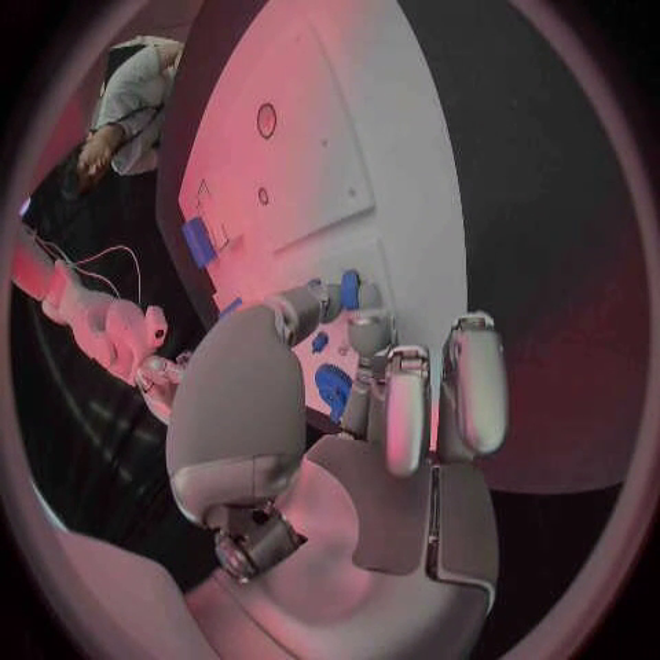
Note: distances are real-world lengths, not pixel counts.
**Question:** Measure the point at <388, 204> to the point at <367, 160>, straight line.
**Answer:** 2.5 cm

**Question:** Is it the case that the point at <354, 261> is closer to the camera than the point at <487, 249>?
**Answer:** no

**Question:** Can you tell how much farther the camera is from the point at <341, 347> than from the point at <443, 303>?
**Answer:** 5.7 cm

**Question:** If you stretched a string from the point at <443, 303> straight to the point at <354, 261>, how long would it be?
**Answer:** 6.5 cm

